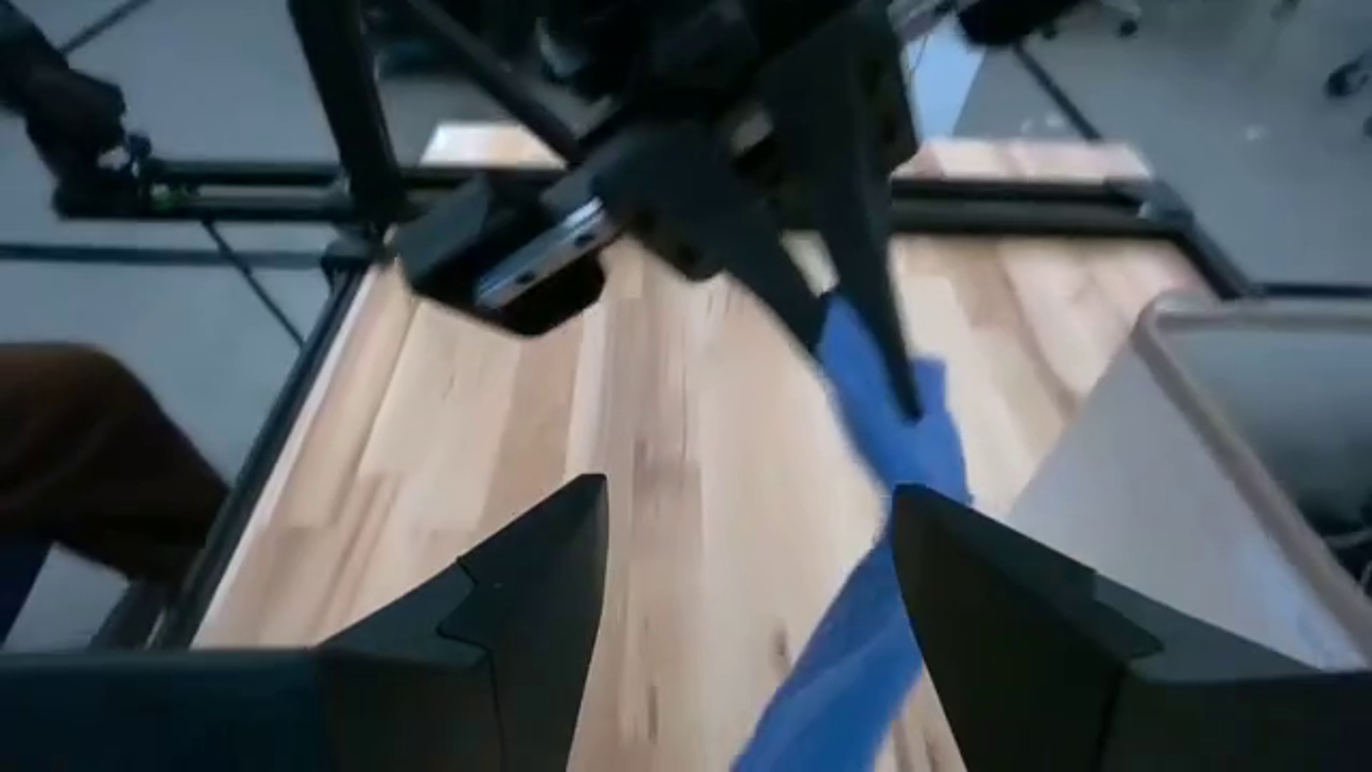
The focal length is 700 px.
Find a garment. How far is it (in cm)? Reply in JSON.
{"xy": [112, 490], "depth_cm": 73.0}
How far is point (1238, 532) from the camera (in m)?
0.209
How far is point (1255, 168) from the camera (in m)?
2.178
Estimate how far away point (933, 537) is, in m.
0.091
